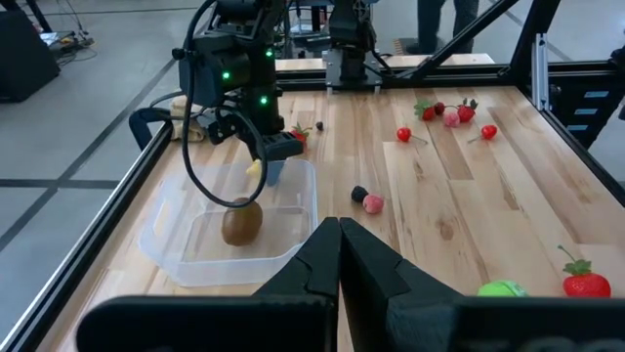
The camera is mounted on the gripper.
1. Counting pixel rows from the top of the image, which of the brown kiwi or the strawberry at (587, 284) has the lower row index?
the brown kiwi
2. If the photo were read like a map with north at the top, which of the strawberry at (587, 284) or the berry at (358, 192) would be further north?
the berry
3. Supposing the image were spun a quarter turn twice, would the brown kiwi lie to the left or right of the berry?
right
4. If the strawberry at (587, 284) and the berry swapped places, on which side of the berry would the strawberry at (587, 284) then be in the image, left or right?
left
5. If the image were spun half a turn in its own plane, would the brown kiwi lie to the left or right of the strawberry at (587, 284)?
right
